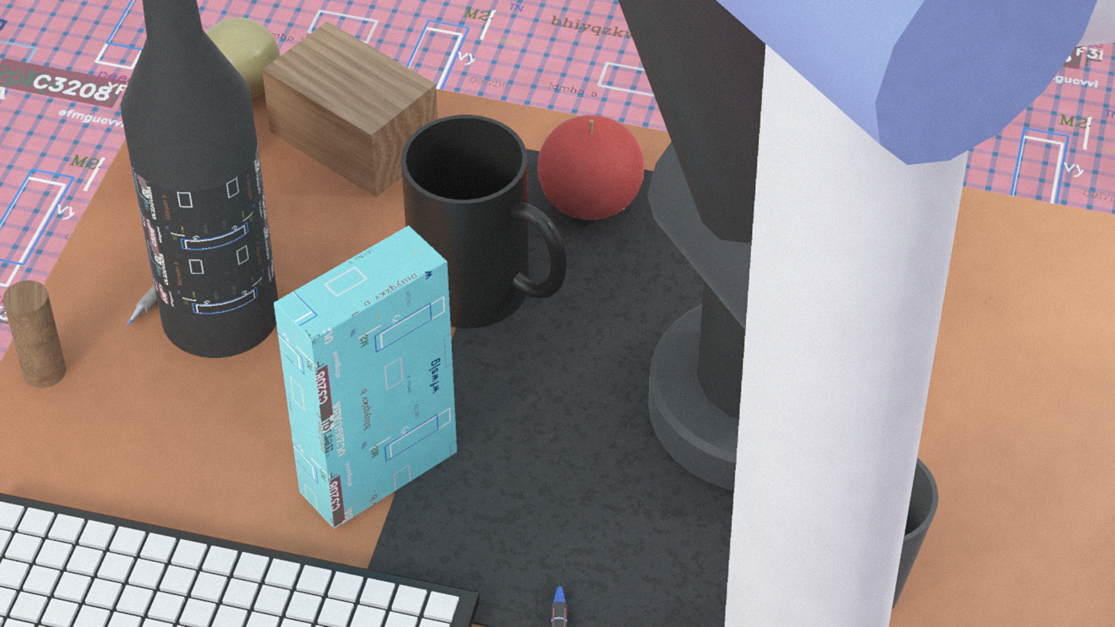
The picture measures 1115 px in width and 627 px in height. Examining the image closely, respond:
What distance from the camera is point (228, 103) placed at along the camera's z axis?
1338 mm

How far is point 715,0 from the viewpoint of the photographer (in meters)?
1.10

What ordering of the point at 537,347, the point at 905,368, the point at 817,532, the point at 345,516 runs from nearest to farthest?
the point at 905,368 → the point at 817,532 → the point at 345,516 → the point at 537,347

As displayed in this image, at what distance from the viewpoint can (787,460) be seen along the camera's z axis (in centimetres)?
94.0

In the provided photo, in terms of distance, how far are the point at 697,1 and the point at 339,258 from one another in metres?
0.50

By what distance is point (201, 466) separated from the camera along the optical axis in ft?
4.64

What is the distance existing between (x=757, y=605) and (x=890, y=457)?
0.403ft

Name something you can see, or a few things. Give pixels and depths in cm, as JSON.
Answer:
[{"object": "cylinder", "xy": [34, 333], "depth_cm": 141.8}, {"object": "block", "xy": [347, 106], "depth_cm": 154.1}]

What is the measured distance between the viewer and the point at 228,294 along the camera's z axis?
4.695 ft

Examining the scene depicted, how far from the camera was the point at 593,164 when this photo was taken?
1.50 m

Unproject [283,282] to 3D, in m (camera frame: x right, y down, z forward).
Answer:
(-0.179, -0.021, 1.516)

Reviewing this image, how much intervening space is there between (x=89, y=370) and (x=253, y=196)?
0.17 metres

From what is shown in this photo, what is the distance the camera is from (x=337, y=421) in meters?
1.31

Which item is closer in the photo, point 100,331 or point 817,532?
point 817,532

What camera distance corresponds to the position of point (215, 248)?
139.9 centimetres

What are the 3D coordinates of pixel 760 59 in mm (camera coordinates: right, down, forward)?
(100, -125, 1141)

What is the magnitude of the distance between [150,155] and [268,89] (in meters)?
0.24

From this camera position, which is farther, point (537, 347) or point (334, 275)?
point (537, 347)
